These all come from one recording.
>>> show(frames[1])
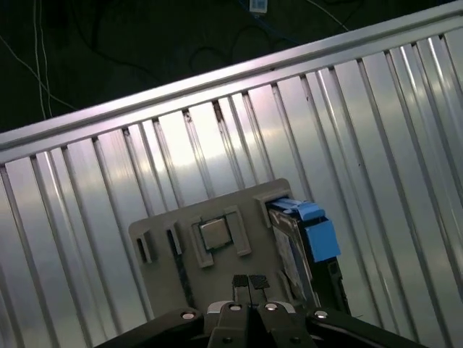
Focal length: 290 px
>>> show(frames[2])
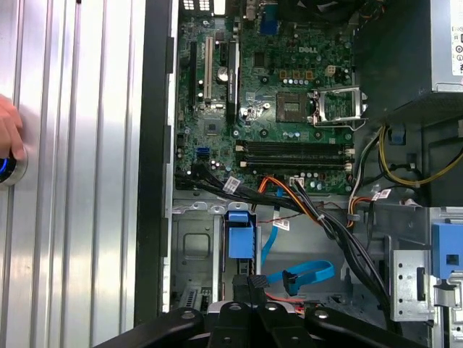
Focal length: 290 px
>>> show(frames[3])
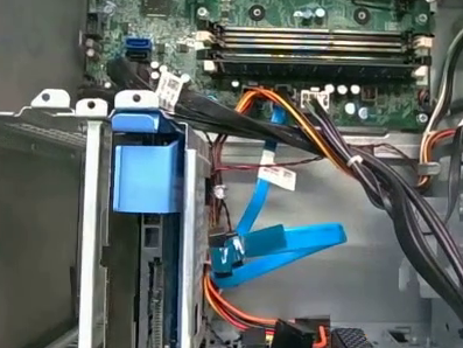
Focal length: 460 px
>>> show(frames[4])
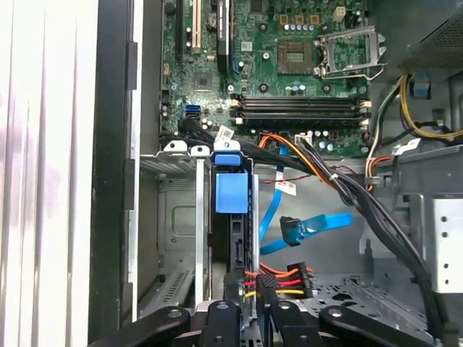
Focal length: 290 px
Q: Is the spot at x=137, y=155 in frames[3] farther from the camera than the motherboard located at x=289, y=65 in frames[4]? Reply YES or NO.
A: NO
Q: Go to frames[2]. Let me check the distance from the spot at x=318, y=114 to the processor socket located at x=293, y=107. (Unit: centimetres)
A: 3.6 centimetres
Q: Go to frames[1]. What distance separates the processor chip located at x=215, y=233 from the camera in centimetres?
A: 34.8 centimetres
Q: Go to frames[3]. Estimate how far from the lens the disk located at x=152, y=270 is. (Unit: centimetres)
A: 18.9 centimetres
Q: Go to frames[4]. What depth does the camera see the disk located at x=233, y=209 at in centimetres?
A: 18.9 centimetres
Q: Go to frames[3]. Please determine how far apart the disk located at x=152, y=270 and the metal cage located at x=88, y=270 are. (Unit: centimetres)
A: 2.5 centimetres
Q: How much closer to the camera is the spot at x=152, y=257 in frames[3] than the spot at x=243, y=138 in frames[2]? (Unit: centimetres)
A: 20.6 centimetres
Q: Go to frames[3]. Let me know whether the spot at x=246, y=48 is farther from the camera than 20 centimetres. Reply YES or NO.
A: YES
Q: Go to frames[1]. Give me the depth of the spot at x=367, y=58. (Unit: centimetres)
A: 37.9 centimetres
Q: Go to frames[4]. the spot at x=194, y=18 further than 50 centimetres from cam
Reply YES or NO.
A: NO
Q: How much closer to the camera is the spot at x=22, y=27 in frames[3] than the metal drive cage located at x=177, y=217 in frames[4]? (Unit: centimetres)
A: 10.4 centimetres
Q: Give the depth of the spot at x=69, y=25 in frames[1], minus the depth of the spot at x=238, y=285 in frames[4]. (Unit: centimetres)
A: 103.6 centimetres
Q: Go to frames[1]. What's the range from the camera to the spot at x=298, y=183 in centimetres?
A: 37.1 centimetres
